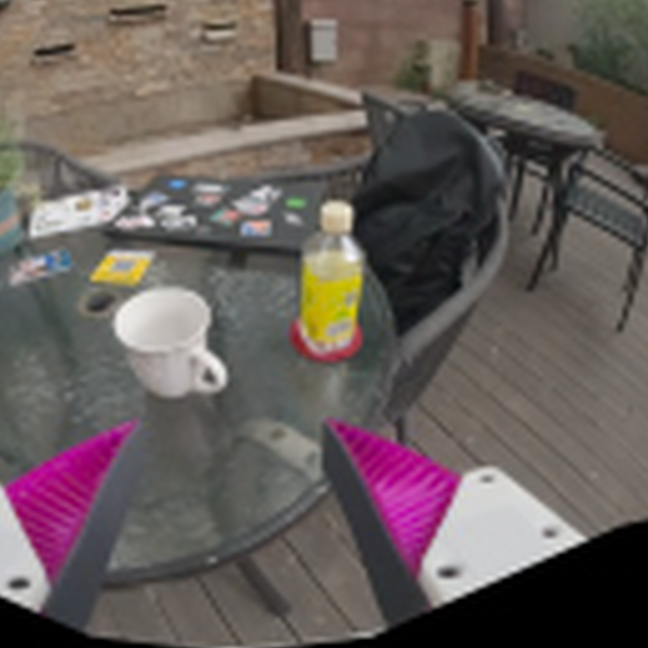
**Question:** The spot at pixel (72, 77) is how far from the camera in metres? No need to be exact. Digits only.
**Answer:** 2.6

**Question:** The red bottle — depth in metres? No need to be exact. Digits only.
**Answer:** Can't see any red bottle

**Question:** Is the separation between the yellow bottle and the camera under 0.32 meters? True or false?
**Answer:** False

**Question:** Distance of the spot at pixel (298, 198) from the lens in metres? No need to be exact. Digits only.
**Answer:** 0.8

